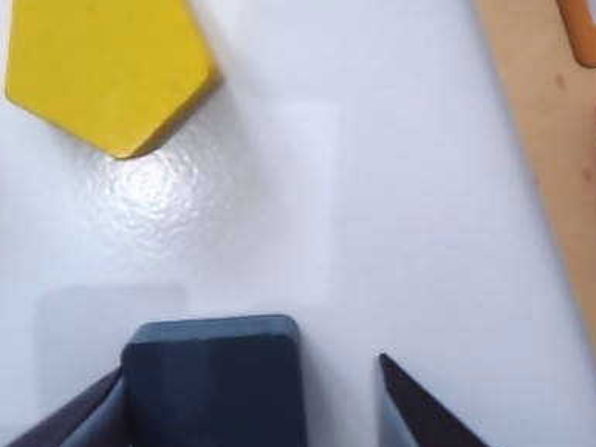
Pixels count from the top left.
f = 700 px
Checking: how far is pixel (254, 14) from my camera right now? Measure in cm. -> Approximately 12.7 cm.
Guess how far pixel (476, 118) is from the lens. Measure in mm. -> Looks like 126 mm.
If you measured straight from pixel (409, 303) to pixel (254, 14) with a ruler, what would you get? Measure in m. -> It comes to 0.060 m.
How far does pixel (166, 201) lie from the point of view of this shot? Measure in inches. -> That's 5.4 in.
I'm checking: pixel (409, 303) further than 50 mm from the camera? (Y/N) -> Y
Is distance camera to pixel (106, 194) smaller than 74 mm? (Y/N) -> N
